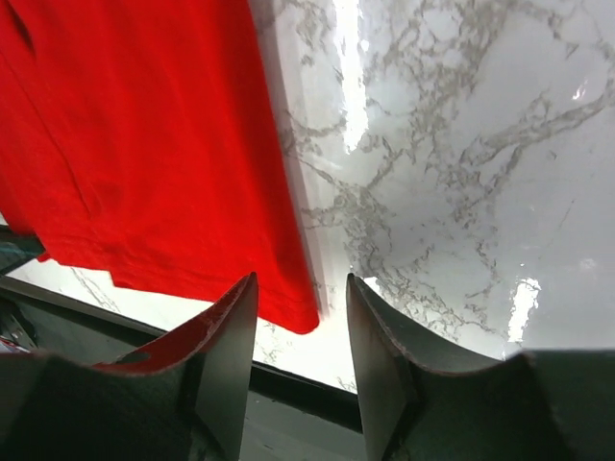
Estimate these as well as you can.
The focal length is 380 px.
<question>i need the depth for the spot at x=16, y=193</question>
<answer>23.9 cm</answer>
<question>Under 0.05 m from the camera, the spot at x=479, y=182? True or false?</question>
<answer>false</answer>
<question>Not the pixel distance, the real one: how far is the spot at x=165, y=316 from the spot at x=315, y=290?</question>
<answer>13.3 cm</answer>
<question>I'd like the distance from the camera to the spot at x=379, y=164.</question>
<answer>12.3 cm</answer>
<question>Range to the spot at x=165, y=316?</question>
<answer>25.3 cm</answer>
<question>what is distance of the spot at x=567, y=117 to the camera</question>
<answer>9.3 cm</answer>
